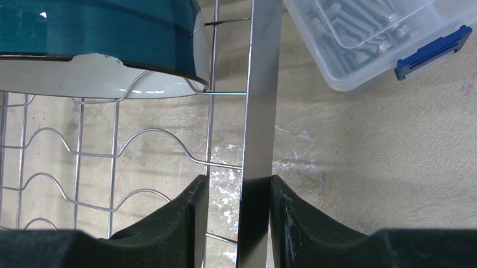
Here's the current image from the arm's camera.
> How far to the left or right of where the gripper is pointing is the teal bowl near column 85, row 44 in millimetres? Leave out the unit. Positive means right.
-49
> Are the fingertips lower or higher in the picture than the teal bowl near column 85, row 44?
lower
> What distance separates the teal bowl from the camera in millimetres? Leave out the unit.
91
